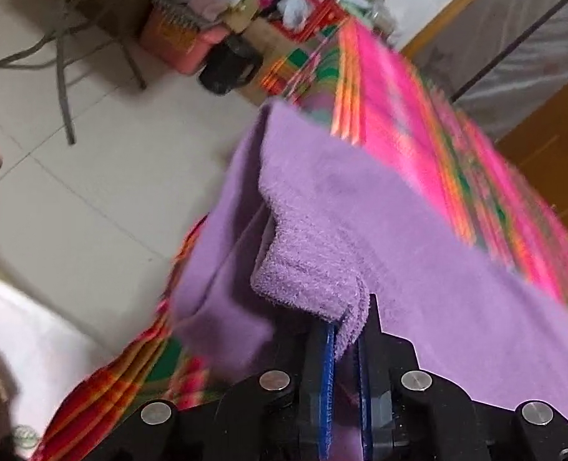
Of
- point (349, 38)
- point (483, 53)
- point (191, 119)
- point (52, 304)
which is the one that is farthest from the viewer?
point (483, 53)

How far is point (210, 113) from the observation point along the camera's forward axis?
4.373 ft

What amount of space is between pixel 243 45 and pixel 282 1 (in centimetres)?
30.0

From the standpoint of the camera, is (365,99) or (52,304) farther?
(52,304)

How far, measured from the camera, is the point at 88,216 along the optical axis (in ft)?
2.761

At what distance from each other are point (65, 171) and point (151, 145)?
29.6 centimetres

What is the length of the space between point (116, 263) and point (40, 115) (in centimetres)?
47.9

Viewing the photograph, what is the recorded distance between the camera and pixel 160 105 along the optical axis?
3.930 feet

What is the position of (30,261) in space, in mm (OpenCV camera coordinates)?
(-546, 74, 691)

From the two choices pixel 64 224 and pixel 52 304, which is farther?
pixel 64 224

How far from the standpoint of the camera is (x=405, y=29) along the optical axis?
1443mm

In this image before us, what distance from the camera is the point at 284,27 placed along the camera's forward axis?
140.7cm

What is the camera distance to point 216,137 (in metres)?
1.285

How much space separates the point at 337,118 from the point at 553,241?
535mm

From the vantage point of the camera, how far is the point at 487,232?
0.361m

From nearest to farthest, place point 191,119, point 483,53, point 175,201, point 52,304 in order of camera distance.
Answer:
1. point 52,304
2. point 175,201
3. point 191,119
4. point 483,53

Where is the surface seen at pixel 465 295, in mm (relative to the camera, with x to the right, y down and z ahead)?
(112, 42, 219)

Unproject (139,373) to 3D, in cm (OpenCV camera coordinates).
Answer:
(-8.1, 7.8, 19.1)

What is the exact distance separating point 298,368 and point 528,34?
210.9 cm

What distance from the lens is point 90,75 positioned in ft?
3.457

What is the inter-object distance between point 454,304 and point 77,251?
0.803m

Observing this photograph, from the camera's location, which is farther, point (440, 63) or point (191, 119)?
point (440, 63)

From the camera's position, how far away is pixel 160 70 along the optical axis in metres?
1.285
